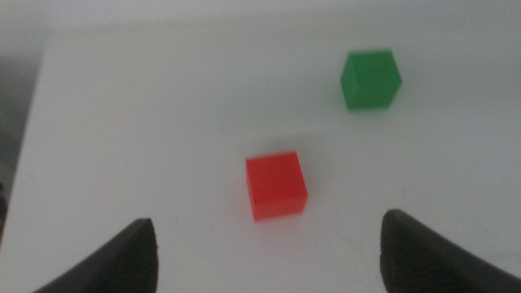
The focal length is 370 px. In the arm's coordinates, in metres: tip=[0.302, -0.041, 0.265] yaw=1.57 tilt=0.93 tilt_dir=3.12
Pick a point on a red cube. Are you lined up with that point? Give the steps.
Red cube: at (277, 186)
Going straight down, the gripper lands: below the image
Gap right in the image ≈ 0.011 m
Gap up in the image ≈ 0.105 m
Image right, in the arm's axes = (cos(yaw), sin(yaw)) = (cos(1.57), sin(1.57)) = (0.001, 1.000)
Image up, in the arm's axes = (-sin(yaw), cos(yaw)) = (-1.000, 0.001)
Move = gap right * image right + gap up * image up = 0.011 * (0.001, 1.000) + 0.105 * (-1.000, 0.001) = (-0.105, 0.011) m
Target = tip + move = (0.302, -0.041) + (-0.105, 0.011) = (0.197, -0.030) m
Length of the move = sqrt((-0.105)^2 + 0.011^2) = 0.106 m
Lined up (within 0.02 m)? 0.106 >= 0.02, so no
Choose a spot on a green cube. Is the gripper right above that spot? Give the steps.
Green cube: at (370, 79)
Going straight down, the gripper lands: below the image
Gap right in the image ≈ 0.122 m
Gap up in the image ≈ 0.233 m
Image right, in the arm's axes = (cos(yaw), sin(yaw)) = (cos(1.57), sin(1.57)) = (0.001, 1.000)
Image up, in the arm's axes = (-sin(yaw), cos(yaw)) = (-1.000, 0.001)
Move = gap right * image right + gap up * image up = 0.122 * (0.001, 1.000) + 0.233 * (-1.000, 0.001) = (-0.233, 0.122) m
Target = tip + move = (0.302, -0.041) + (-0.233, 0.122) = (0.069, 0.081) m
Length of the move = sqrt((-0.233)^2 + 0.122^2) = 0.263 m
Lined up (within 0.02 m)? 0.263 >= 0.02, so no
